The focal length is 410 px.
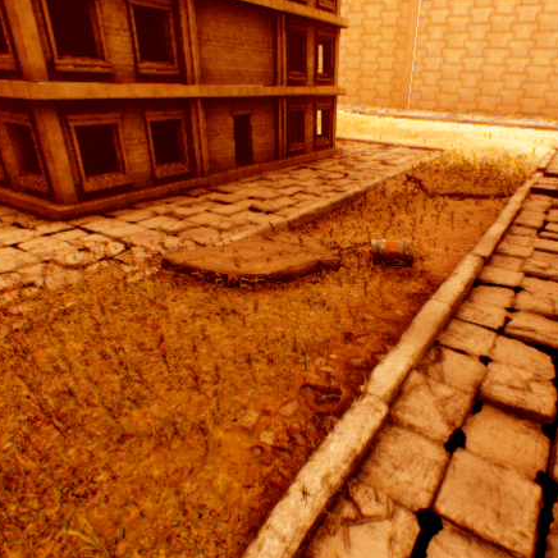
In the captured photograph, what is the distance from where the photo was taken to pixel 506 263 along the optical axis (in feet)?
26.3

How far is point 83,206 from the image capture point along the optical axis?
12395mm

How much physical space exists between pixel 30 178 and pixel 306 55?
12811 millimetres

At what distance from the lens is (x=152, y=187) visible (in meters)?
14.3

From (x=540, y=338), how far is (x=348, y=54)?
47220 millimetres

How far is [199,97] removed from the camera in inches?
573

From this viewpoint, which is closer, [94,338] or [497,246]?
[94,338]

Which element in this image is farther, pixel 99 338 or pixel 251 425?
pixel 99 338

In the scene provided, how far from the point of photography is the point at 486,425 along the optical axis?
414 cm

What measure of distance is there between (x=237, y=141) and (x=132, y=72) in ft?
26.5

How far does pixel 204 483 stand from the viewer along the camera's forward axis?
11.4ft

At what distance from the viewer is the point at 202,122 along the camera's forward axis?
1519 centimetres

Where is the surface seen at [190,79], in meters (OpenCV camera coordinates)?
(-2.88, -6.68, 14.33)

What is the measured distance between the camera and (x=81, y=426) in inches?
169

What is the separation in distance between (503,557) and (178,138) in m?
14.8

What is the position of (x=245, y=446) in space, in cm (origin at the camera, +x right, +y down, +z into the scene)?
(-29, 152, 377)

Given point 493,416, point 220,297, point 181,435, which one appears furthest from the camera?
point 220,297

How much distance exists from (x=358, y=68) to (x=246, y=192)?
37.2m

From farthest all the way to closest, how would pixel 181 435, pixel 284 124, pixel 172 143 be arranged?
1. pixel 284 124
2. pixel 172 143
3. pixel 181 435

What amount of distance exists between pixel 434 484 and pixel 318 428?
119cm

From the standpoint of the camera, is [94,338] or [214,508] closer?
[214,508]

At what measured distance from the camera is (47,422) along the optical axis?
402cm

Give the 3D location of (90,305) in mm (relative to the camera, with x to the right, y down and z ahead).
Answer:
(-3046, 437, 7197)
